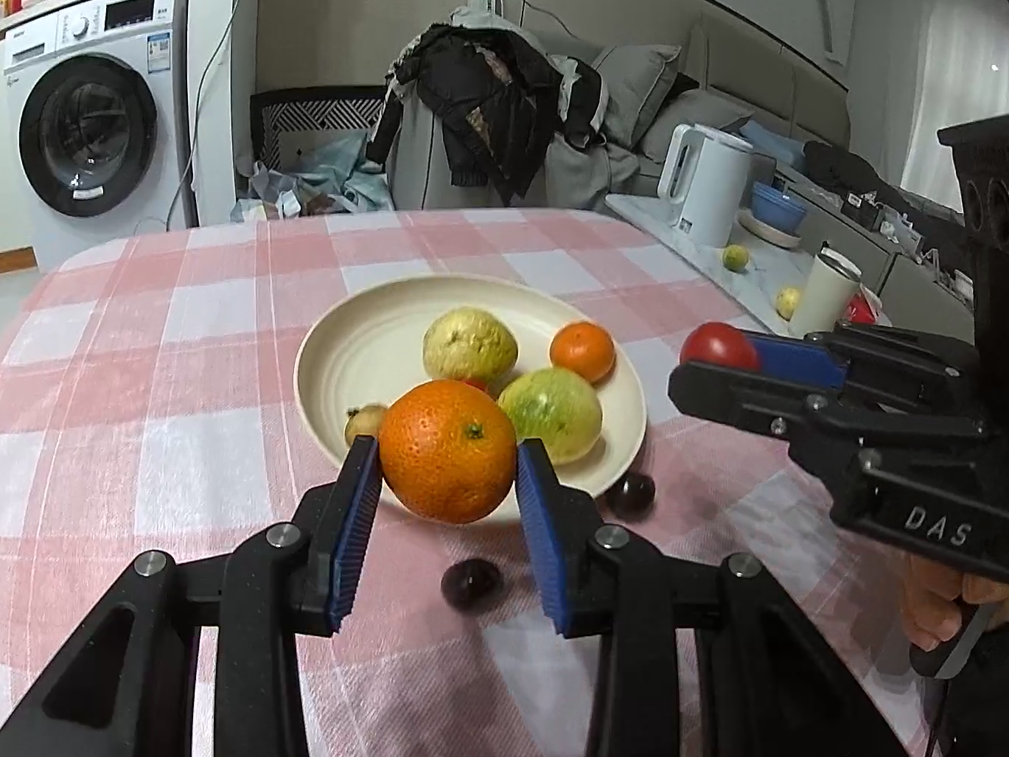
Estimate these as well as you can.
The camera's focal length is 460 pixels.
<question>Which of the white kettle or the orange at (445, 440) would throw a shadow covering more area if both stood equally far from a single light?</question>
<answer>The white kettle.</answer>
<question>Would the right arm have the shorter reach to the tomato at (719, 343), if arms stood at the photo's left and right edges?</question>
<answer>Yes.</answer>
<question>For which would a laser rangefinder at the camera measure a shorter light flight time: the white cup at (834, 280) or the orange at (445, 440)?</question>
<answer>The orange.</answer>
<question>If this scene were split into depth-ordered layers for compositing, would the layer for the white cup sit below the layer for the orange at (445, 440)?</question>
<answer>Yes.</answer>
<question>When painting this scene from back to front, would the white kettle be painted before the tomato at (719, 343)?</question>
<answer>Yes.</answer>
<question>If I want to set a napkin beside the orange at (445, 440) on the side away from the white kettle, which side of the orange at (445, 440) is that in the image, left or right?</question>
<answer>Left.</answer>
